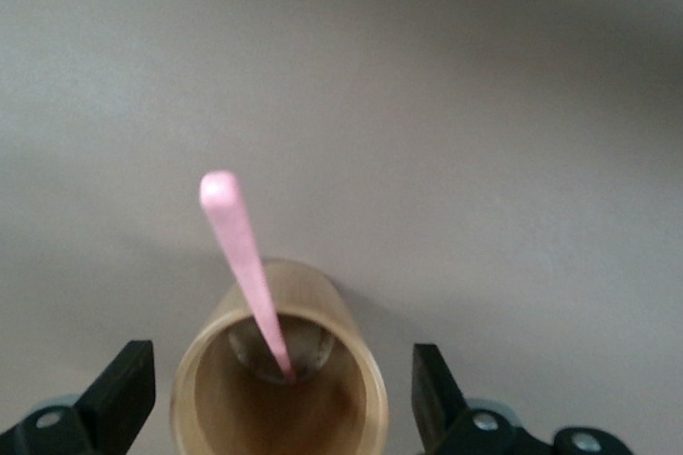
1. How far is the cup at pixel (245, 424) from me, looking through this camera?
23.1 cm.
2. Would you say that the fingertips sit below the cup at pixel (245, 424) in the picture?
No.
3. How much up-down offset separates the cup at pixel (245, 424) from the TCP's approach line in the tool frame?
Down 6.4 cm.
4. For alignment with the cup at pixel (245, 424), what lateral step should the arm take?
Left 2.4 cm.
